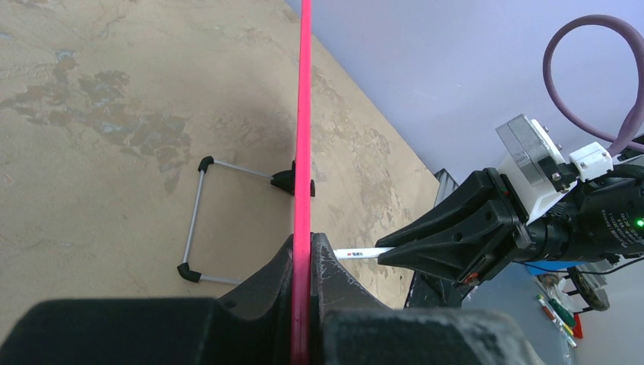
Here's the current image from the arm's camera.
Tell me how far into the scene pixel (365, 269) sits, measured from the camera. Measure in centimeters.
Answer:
51.5 centimeters.
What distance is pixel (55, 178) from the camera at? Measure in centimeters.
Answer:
30.1 centimeters.
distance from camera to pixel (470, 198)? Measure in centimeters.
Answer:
28.5 centimeters.
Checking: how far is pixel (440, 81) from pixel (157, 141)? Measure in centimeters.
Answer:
64.7 centimeters.
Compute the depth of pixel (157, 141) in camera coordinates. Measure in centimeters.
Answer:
38.7 centimeters.
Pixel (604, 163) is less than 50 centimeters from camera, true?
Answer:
Yes.
